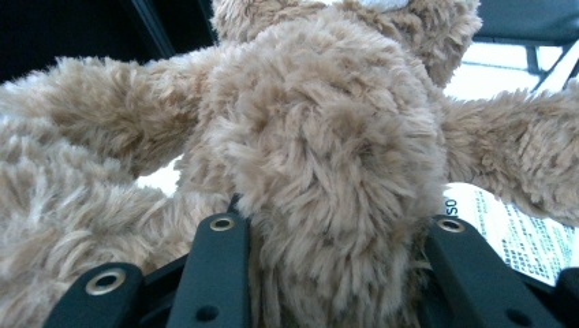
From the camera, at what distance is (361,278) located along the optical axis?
68 mm

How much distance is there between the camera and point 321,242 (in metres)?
0.070

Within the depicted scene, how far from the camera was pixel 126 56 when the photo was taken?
1374 millimetres

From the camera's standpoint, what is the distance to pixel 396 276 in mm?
68

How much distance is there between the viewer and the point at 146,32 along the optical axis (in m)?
1.302

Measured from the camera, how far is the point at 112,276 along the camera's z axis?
6.0 centimetres

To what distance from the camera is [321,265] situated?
0.070 meters
